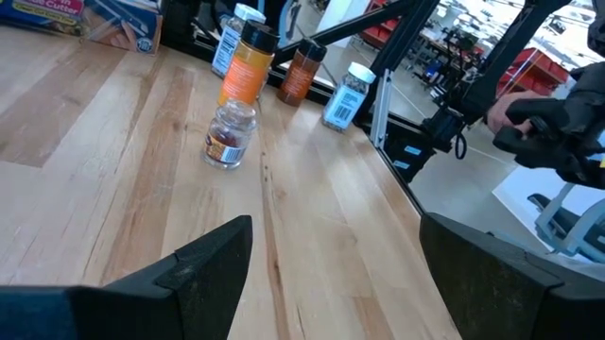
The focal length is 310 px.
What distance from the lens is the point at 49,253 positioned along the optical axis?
173mm

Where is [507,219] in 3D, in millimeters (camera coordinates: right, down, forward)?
(1704, 393, 2552)

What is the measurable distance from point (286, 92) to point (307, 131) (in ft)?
0.29

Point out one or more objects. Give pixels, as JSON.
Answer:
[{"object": "clear jar", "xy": [229, 137]}]

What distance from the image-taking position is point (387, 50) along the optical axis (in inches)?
22.03

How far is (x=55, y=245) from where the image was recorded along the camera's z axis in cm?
17.8

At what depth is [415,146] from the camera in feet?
2.32

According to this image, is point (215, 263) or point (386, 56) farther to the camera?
point (386, 56)

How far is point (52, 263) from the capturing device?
17.0cm

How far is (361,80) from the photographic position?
0.47 meters

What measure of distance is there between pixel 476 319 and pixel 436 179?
103.71 inches

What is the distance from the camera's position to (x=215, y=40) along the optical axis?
0.51 meters

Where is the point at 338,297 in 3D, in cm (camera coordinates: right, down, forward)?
(2.8, 10.0, 24.5)

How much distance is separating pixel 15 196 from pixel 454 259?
24.6 cm

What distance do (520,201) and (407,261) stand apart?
2.95 meters

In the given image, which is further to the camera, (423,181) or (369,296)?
(423,181)

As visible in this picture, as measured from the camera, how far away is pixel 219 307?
0.08 m

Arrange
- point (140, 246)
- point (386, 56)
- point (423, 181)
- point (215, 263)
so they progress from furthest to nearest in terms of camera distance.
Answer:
1. point (423, 181)
2. point (386, 56)
3. point (140, 246)
4. point (215, 263)
